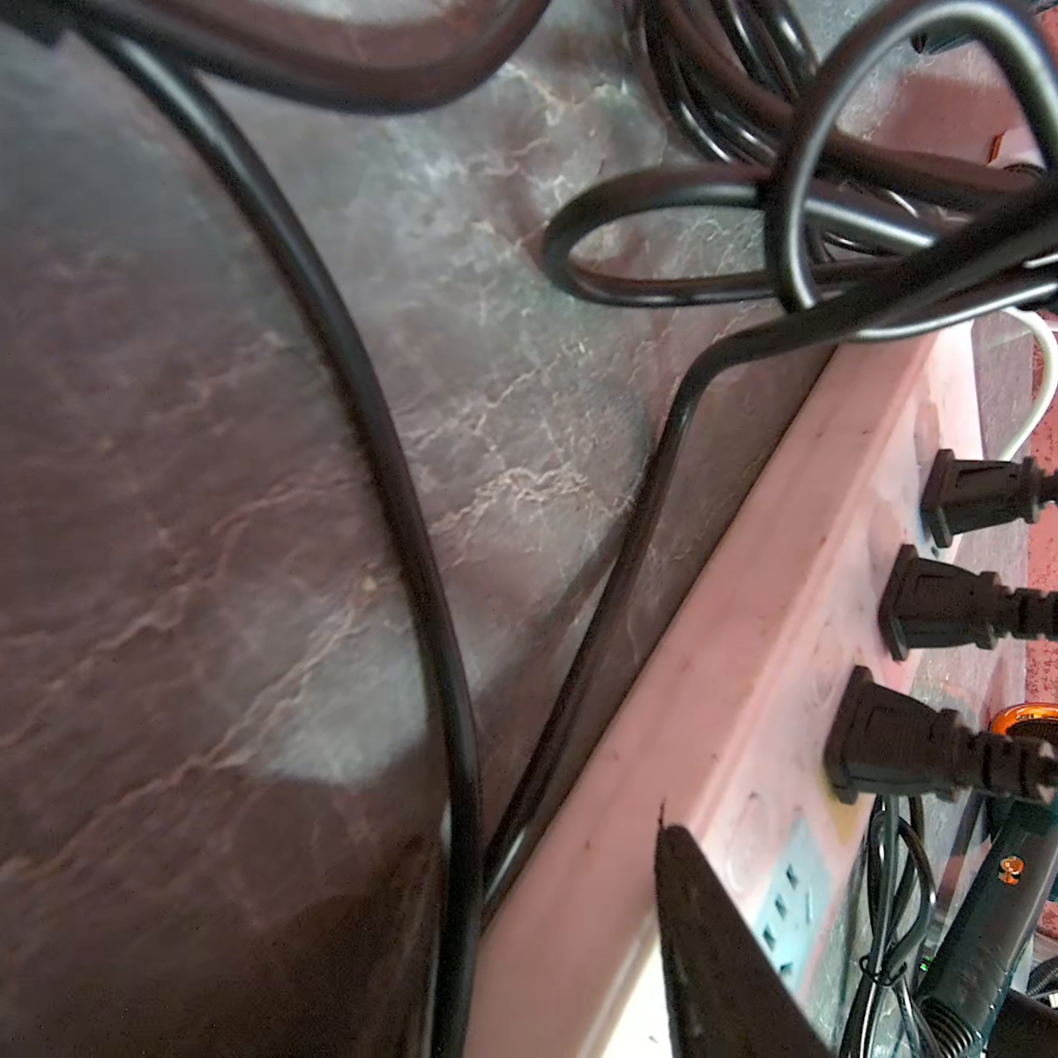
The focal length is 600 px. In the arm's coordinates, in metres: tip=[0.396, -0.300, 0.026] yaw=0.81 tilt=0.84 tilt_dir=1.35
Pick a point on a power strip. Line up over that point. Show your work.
Power strip: pixel (704, 758)
Going straight down, the gripper lands at: (525, 845)
Gap right in the picture ≈ 0.026 m
Gap up in the picture ≈ 0.012 m
Picture right, in the arm's axes = (cos(yaw), sin(yaw)) = (cos(0.81), sin(0.81)) = (0.689, 0.724)
Picture up, in the arm's axes = (-sin(yaw), cos(yaw)) = (-0.724, 0.689)
Move = gap right × picture right + gap up × picture up = 0.026 × (0.689, 0.724) + 0.012 × (-0.724, 0.689) = (0.009, 0.027) m
Target = tip + move = (0.396, -0.300) + (0.009, 0.027) = (0.405, -0.273) m
Length of the move = √(0.009² + 0.027²) = 0.028 m
Lined up before the move (within 0.02 m)? 0.028 ≥ 0.02, so no
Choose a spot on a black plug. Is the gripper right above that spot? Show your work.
Black plug: pixel (945, 604)
Going straight down, the gripper lands at: (525, 845)
Gap right in the picture ≈ 0.107 m
Gap up in the picture ≈ 0.028 m
Picture right, in the arm's axes = (cos(yaw), sin(yaw)) = (cos(0.81), sin(0.81)) = (0.689, 0.724)
Picture up, in the arm's axes = (-sin(yaw), cos(yaw)) = (-0.724, 0.689)
Move = gap right × picture right + gap up × picture up = 0.107 × (0.689, 0.724) + 0.028 × (-0.724, 0.689) = (0.053, 0.097) m
Target = tip + move = (0.396, -0.300) + (0.053, 0.097) = (0.449, -0.203) m
Length of the move = √(0.053² + 0.097²) = 0.111 m
Lined up (within 0.02 m)? 0.111 ≥ 0.02, so no
